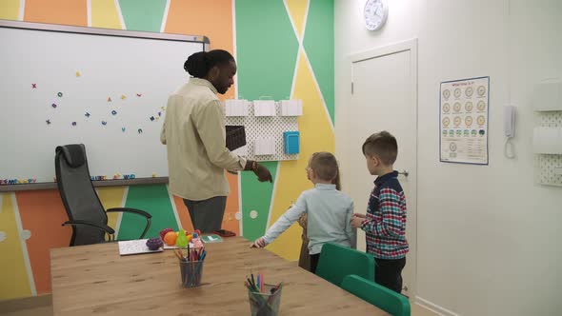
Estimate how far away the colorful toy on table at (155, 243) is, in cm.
204.1
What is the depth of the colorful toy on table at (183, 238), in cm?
202.1
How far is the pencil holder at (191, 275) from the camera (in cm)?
155.3
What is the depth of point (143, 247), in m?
2.105
